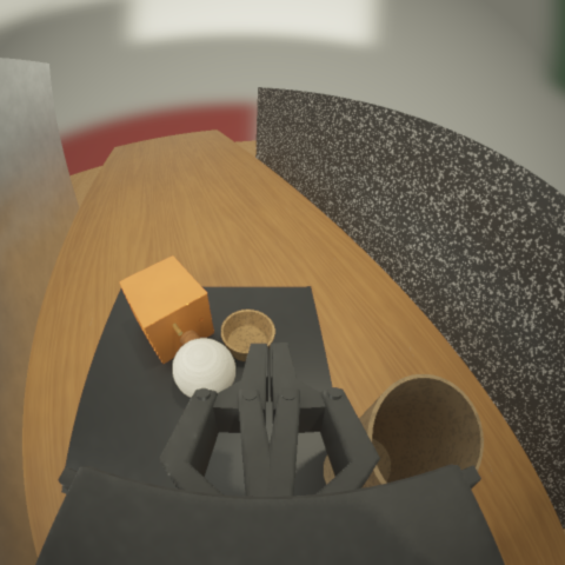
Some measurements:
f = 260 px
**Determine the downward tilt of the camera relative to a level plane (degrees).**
roughly 43 degrees

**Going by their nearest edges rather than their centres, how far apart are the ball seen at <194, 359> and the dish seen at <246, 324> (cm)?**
roughly 0.7 cm

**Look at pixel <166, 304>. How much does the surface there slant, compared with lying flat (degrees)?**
roughly 0 degrees

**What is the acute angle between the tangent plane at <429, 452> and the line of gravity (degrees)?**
roughly 3 degrees

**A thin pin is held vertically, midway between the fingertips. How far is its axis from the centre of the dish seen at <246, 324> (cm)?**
roughly 9.6 cm

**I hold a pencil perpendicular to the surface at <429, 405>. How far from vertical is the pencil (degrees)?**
roughly 88 degrees

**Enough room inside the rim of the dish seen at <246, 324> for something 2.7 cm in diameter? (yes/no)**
yes

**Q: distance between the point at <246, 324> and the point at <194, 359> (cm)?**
roughly 10.0 cm

